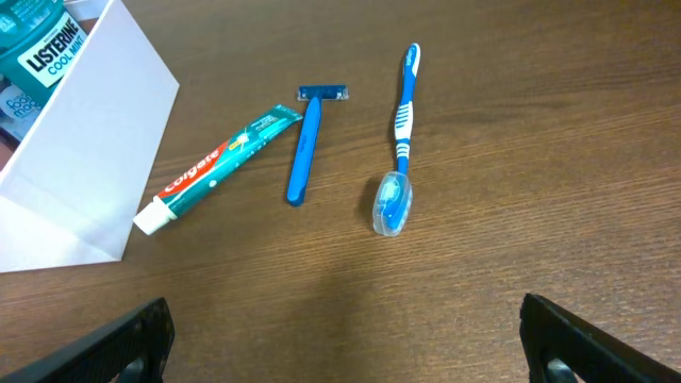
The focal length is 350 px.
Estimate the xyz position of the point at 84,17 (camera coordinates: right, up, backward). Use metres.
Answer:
(-0.210, 0.144, -0.284)

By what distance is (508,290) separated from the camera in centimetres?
18.6

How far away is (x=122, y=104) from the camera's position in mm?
260

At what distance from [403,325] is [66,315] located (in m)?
0.22

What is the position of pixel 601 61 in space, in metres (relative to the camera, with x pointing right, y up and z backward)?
(0.205, 0.100, -0.265)

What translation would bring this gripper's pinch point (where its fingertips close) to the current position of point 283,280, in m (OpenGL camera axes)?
(-0.033, -0.021, -0.118)

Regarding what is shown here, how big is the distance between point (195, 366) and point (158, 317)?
130mm

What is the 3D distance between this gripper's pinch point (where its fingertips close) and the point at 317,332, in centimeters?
10.8

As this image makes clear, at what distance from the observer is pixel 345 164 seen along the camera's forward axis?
0.25 m

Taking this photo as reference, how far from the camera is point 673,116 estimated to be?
8.97 inches

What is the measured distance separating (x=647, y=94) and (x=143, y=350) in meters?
0.33

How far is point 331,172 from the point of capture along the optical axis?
0.826 feet

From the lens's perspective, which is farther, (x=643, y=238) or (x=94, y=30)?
(x=94, y=30)

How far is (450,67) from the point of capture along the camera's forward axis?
0.29 meters

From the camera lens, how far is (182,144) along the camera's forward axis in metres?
0.30

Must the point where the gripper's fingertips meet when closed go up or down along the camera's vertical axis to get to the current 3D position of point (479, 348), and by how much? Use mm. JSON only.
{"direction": "down", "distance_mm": 45}

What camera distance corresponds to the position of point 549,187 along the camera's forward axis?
215mm

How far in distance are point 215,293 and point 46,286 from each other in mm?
132

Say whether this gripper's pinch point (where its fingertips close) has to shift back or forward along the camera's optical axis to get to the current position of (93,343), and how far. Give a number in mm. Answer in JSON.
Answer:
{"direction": "back", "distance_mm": 27}

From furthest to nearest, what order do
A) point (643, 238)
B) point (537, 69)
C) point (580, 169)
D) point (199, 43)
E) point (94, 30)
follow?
point (199, 43)
point (537, 69)
point (94, 30)
point (580, 169)
point (643, 238)

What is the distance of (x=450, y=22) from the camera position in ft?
1.07

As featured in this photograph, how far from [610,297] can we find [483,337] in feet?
0.23

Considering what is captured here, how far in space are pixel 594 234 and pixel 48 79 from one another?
0.37 metres

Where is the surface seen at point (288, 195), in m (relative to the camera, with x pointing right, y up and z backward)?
(-0.033, -0.003, -0.236)

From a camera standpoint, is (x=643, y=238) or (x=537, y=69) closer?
(x=643, y=238)

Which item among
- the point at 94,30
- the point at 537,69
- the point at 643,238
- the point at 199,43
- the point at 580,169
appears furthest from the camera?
the point at 199,43

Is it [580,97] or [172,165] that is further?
[172,165]
